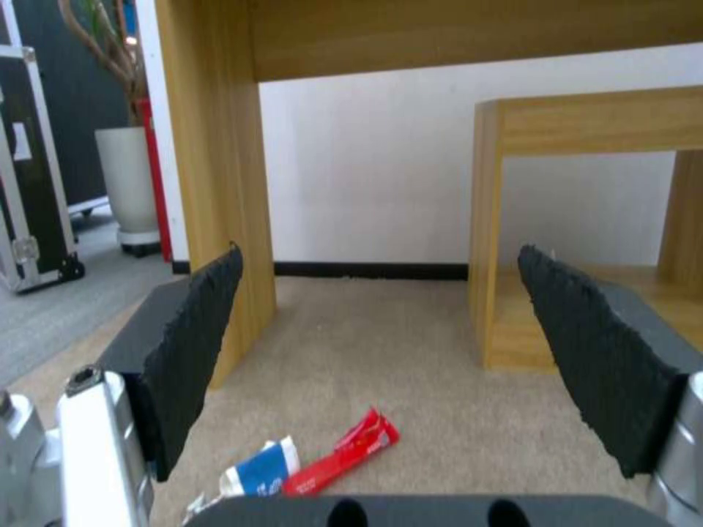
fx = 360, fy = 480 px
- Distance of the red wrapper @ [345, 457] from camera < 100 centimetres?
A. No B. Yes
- B
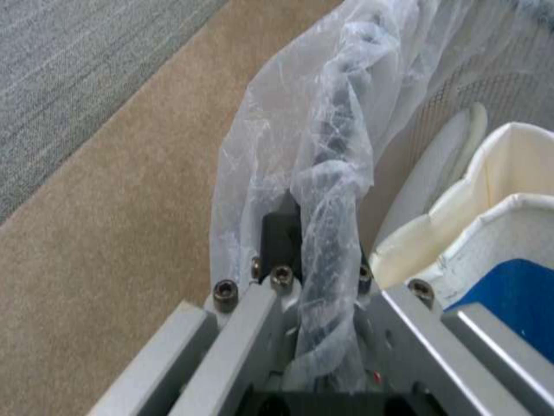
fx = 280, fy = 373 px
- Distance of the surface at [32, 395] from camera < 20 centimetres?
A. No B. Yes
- A
